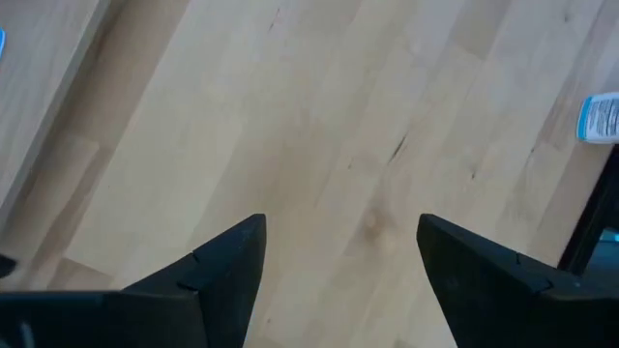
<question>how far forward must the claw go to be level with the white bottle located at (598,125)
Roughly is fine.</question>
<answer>23 cm.</answer>
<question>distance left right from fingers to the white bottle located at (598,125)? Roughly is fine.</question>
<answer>It's 29 cm to the right.</answer>
